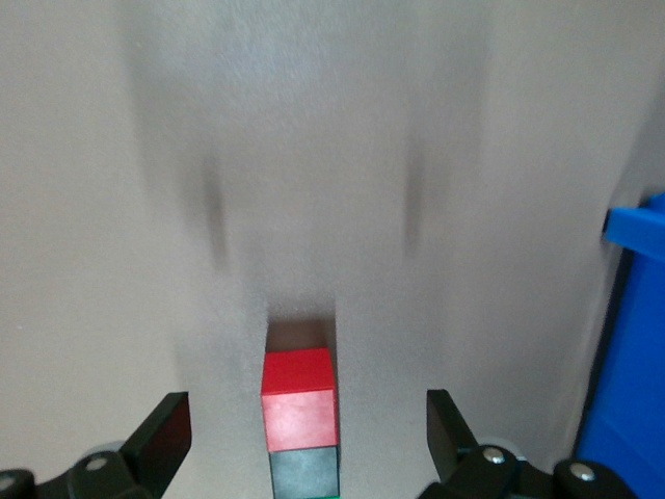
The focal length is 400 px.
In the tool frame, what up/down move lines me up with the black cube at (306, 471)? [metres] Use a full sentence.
The gripper's vertical error to the black cube at (306, 471), expressed in its own frame, is 0.055 m down.
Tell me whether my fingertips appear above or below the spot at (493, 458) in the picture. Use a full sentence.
In the picture, the fingertips are above the spot at (493, 458).
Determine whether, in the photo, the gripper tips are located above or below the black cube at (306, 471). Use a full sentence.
In the photo, the gripper tips are above the black cube at (306, 471).
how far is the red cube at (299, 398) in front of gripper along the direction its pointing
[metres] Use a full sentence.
The along-axis distance from the fingertips to the red cube at (299, 398) works out to 0.021 m.
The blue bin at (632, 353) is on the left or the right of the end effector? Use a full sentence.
The lateral correction needed for the blue bin at (632, 353) is to the right.
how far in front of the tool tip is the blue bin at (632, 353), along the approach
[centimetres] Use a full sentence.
Moving straight along its axis, the tool tip reaches the level of the blue bin at (632, 353) after 4.2 cm.
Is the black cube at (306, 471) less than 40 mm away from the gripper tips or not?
No.
